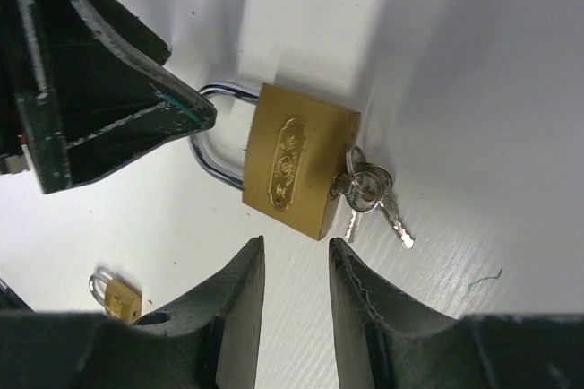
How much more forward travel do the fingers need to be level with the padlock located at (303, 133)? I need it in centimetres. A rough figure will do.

6

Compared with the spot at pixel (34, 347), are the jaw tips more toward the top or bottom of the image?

top

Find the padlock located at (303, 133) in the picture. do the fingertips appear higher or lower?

lower

